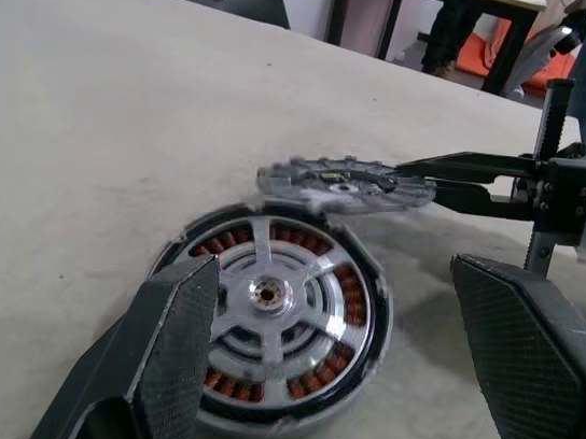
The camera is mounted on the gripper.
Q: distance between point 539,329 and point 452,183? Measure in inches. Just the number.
6
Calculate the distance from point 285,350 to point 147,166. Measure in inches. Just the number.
7
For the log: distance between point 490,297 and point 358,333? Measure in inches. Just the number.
3
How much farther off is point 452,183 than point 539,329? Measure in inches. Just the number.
6
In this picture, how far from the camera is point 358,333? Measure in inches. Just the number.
6
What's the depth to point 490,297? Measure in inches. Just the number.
3
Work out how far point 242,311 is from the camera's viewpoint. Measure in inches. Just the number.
6
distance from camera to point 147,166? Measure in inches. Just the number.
10
